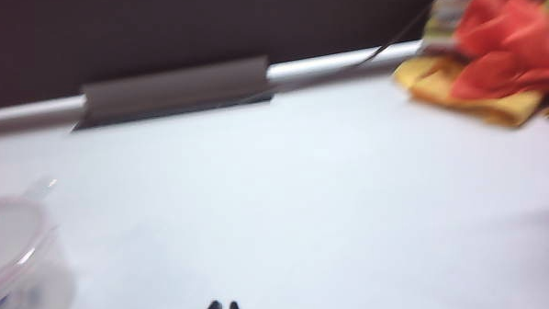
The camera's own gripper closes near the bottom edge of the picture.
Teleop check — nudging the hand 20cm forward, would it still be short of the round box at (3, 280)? No
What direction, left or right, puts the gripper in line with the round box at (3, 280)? Left
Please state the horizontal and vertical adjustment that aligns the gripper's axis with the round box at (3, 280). 18.8cm left and 17.3cm down
